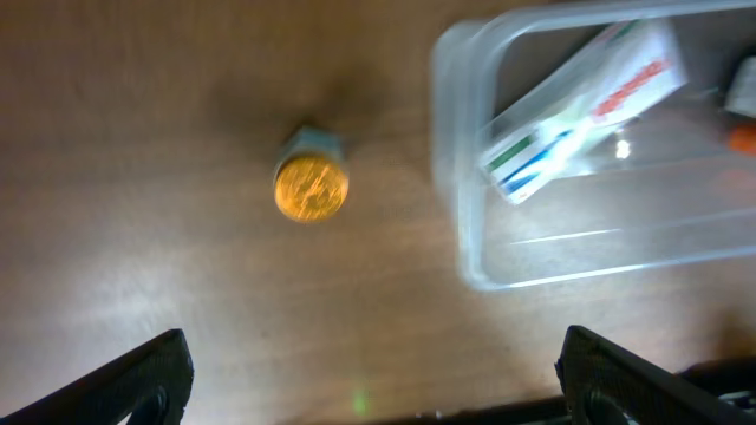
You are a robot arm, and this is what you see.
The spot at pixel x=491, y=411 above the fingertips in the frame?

No.

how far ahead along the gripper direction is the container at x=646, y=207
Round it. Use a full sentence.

The fingertips would draw level with the container at x=646, y=207 after a forward move of 22 centimeters.

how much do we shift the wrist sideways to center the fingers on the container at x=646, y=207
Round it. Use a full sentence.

The lateral move that lines the hand up with the container at x=646, y=207 is 22 centimeters to the right.

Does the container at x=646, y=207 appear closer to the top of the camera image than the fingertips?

Yes.

